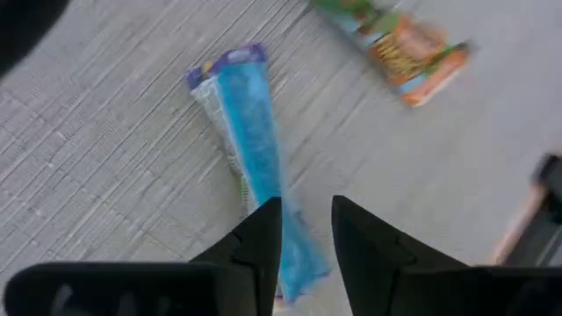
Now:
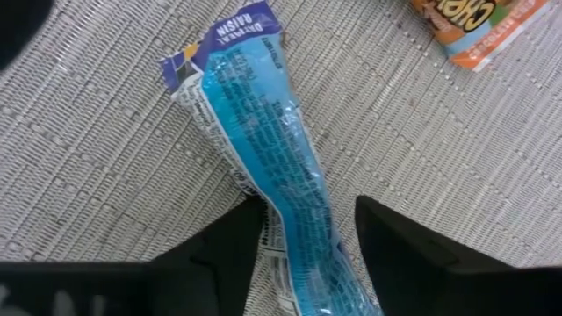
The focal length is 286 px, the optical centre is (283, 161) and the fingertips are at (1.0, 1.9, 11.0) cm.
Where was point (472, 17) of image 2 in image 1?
[409, 71]
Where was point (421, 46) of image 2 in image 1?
[378, 86]
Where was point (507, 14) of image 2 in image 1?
[434, 72]
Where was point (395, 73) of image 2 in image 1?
[359, 102]
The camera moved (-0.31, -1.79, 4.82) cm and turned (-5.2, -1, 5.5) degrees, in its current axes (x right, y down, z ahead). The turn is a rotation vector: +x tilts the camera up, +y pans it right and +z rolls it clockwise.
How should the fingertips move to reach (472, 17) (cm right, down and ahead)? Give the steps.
Same point in image 1: (409, 71)
Lens distortion: small
Corrected for the turn = (409, 71) rotated by (5.2, 1, -5.5) degrees = (409, 28)
Parallax in x = 409 - 472 = -63 px
Pixels from centre = 409 - 283 = 126 px
Depth = (focal length * move right - pixels from centre * move ahead) / parallax = (286 * (-0.31) - 126 * 4.82) / (-63) = (-88.66 - 607.32) / (-63) = -695.98 / (-63) = 11.0 cm
Right of the camera = (x - centre x) * depth / focal length = (472 - 283) * 11.0 / 286 = 7.3 cm
Down from the camera = (y - centre y) * depth / focal length = (17 - 161) * 11.0 / 286 = -5.5 cm
From the fingertips = (right, down, depth) - fingertips = (7.3, -5.5, 11.0) - (1.0, 1.9, 11.0) = (6.3, -7.4, 0.0) cm
If I closed now, would that point be between the fingertips? no
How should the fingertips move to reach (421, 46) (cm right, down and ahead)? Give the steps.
Same point in image 1: (378, 86)
Lens distortion: small
Corrected for the turn = (378, 86) rotated by (5.2, 1, -5.5) degrees = (377, 48)
Parallax in x = 377 - 421 = -44 px
Pixels from centre = 377 - 283 = 94 px
Depth = (focal length * move right - pixels from centre * move ahead) / parallax = (286 * (-0.31) - 94 * 4.82) / (-44) = (-88.66 - 453.08) / (-44) = -541.74 / (-44) = 12.3 cm
Right of the camera = (x - centre x) * depth / focal length = (421 - 283) * 12.3 / 286 = 5.9 cm
Down from the camera = (y - centre y) * depth / focal length = (46 - 161) * 12.3 / 286 = -4.9 cm
From the fingertips = (right, down, depth) - fingertips = (5.9, -4.9, 12.3) - (1.0, 1.9, 11.0) = (4.9, -6.8, 1.3) cm
If I closed now, would that point be between the fingertips? no
